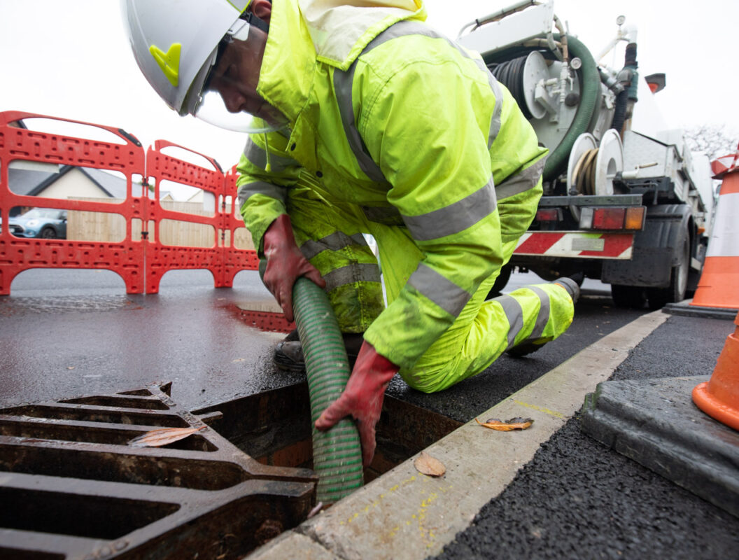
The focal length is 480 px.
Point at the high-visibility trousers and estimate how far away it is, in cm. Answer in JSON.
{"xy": [397, 264], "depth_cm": 118.6}
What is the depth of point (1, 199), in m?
2.377
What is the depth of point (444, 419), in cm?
106.3
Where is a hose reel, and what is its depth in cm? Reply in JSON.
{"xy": [595, 164], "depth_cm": 236.7}
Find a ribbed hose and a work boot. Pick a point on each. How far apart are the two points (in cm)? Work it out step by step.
Ribbed hose: at (326, 390), depth ≈ 92.1 cm
Work boot: at (296, 358), depth ≈ 131.4 cm
Gap in the image plane ≈ 11.6 cm
Depth gap = 131.4 - 92.1 = 39.3 cm
Total distance = sqrt(gap in the image plane^2 + depth gap^2) = sqrt(11.6^2 + 39.3^2) = 41.0 cm
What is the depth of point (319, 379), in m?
0.942
